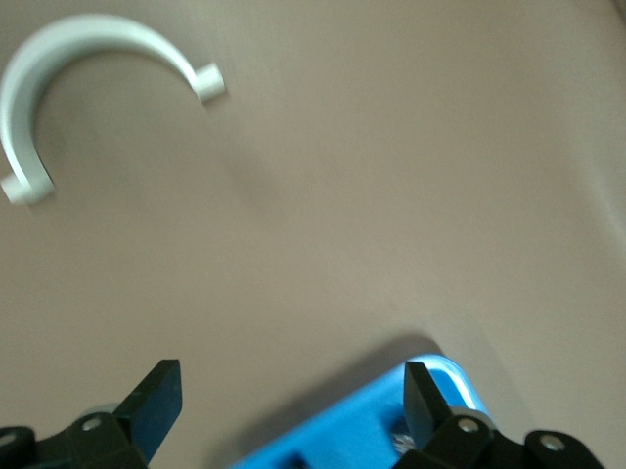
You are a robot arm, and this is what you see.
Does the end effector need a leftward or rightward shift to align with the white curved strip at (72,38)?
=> left
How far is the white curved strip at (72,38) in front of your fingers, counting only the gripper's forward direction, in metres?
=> about 0.155 metres
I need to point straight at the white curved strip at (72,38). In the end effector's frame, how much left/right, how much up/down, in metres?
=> left by 0.185 metres / up by 0.210 metres
